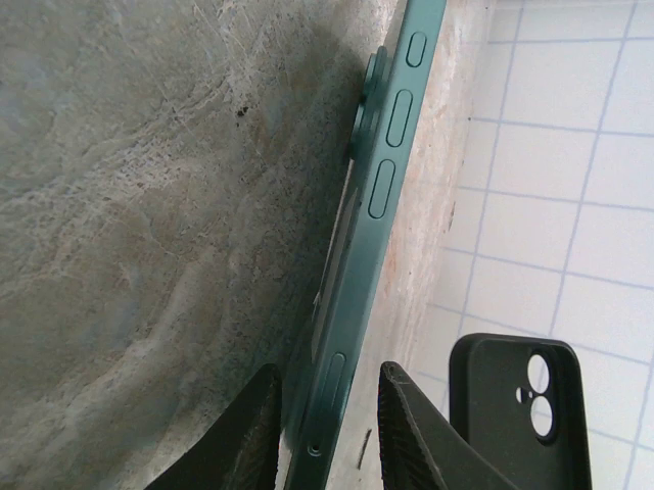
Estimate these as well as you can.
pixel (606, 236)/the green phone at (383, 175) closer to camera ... The green phone at (383, 175).
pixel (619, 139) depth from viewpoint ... 38.6 cm.
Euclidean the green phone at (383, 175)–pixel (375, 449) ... 26.3 cm.
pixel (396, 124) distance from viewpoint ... 7.9 cm.
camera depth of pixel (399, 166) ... 8.0 cm.
